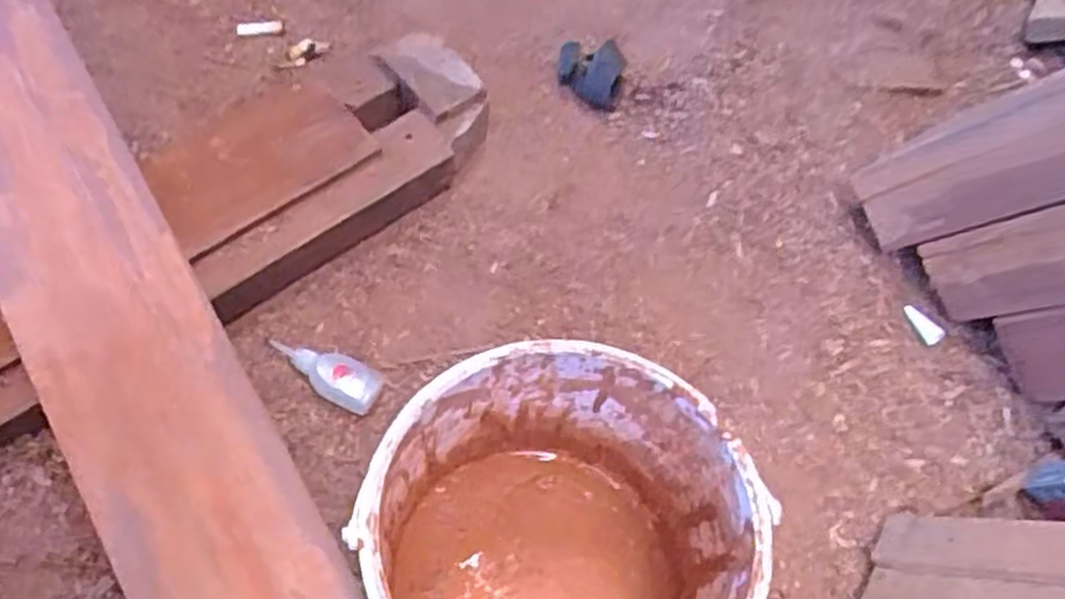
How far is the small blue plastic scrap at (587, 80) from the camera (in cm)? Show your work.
Edge pixels: (604, 40), (604, 112)
True size ≈ 6.0 cm
Apparent size = 112 − 40 = 72 px
Focal length ≈ 810 px
Depth = focal length × true size ÷ apparent size = 810 × 6.0 ÷ 72 = 67.5 cm
